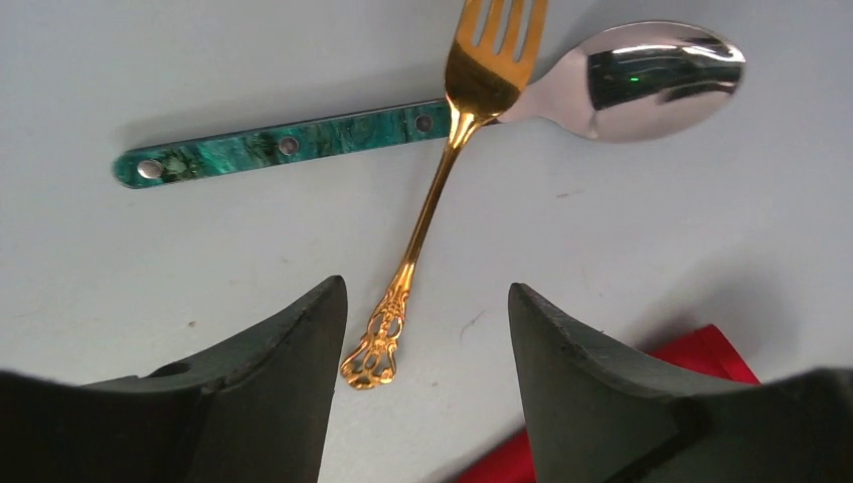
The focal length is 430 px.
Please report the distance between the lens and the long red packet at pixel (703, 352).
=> ~20.9 cm.
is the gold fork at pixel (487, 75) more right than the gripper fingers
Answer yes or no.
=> Yes.
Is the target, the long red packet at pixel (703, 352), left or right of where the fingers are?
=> Right.
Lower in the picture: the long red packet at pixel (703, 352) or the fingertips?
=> The long red packet at pixel (703, 352).
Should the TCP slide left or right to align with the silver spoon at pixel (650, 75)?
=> Right.
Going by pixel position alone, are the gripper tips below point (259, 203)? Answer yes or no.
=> Yes.
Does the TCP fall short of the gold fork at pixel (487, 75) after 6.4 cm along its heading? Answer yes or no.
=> No.
